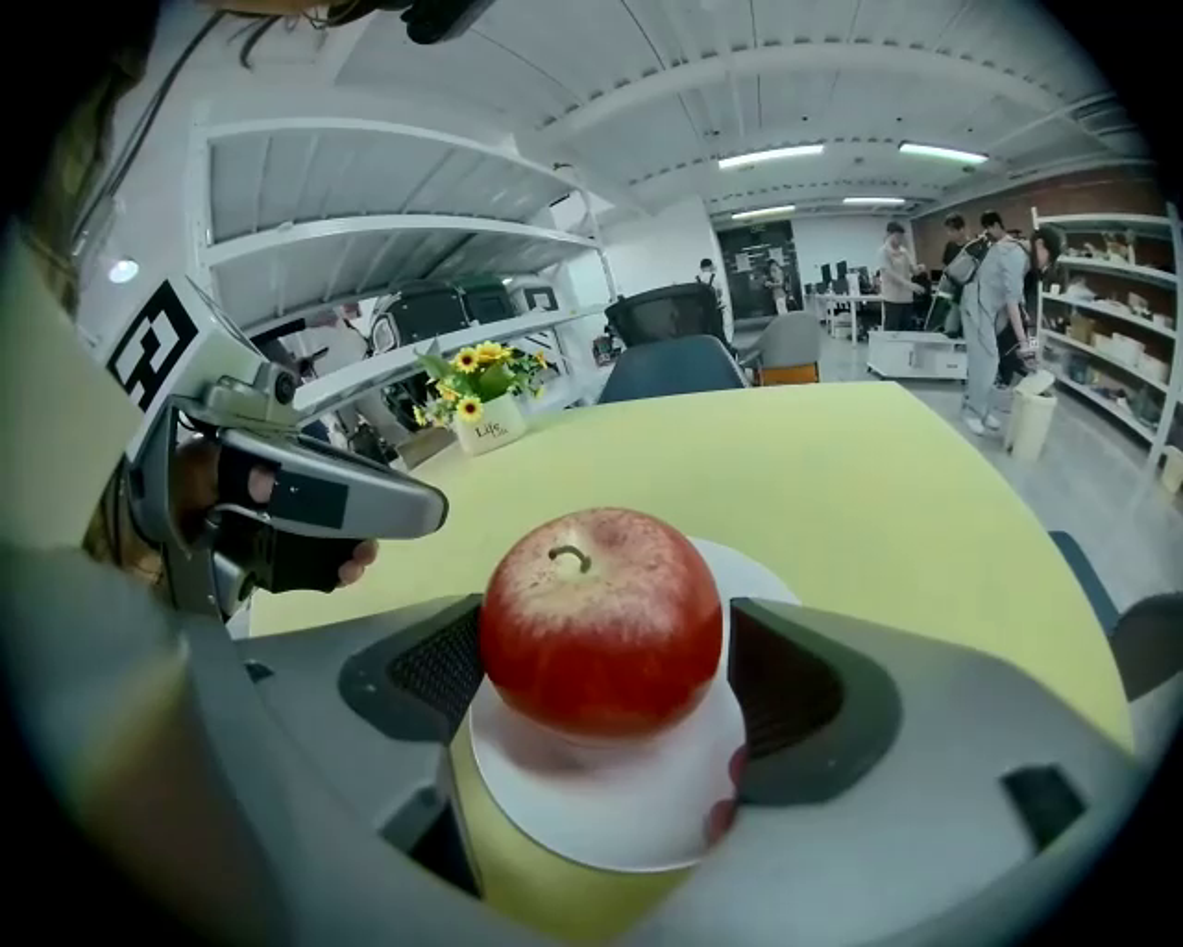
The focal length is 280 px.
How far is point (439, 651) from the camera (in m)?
0.057
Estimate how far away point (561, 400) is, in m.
1.371
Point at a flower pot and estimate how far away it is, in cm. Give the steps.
Pixel: (503, 422)
Opposite edges: (461, 441), (521, 411)
Size in the image = sqrt((521 - 461)**2 + (441 - 411)**2) = 67 px
True size ~ 11.2 cm
Depth = focal length * true size / size in the image = 280 * 11.2 / 67 = 46.8 cm
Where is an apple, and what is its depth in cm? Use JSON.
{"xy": [601, 613], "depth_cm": 5.7}
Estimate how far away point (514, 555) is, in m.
0.076
